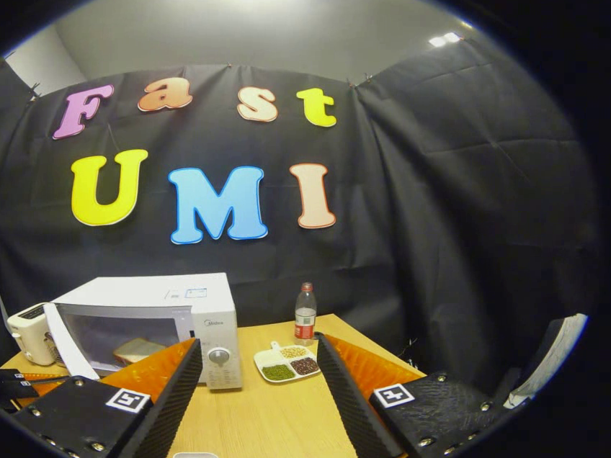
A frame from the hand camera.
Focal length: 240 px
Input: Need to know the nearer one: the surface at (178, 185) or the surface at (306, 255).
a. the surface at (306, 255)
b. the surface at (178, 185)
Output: b.
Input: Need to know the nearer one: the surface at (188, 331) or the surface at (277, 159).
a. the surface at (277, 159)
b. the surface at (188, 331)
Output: b.
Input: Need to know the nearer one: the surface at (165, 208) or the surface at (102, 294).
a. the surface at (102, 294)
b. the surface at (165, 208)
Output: a.
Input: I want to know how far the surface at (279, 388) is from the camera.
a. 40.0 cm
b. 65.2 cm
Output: a.
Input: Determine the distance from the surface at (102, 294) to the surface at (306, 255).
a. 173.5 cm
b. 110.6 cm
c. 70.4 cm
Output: c.
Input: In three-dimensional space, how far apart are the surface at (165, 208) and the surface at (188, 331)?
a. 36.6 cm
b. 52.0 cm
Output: b.
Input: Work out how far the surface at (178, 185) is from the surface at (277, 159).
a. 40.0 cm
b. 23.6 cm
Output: a.
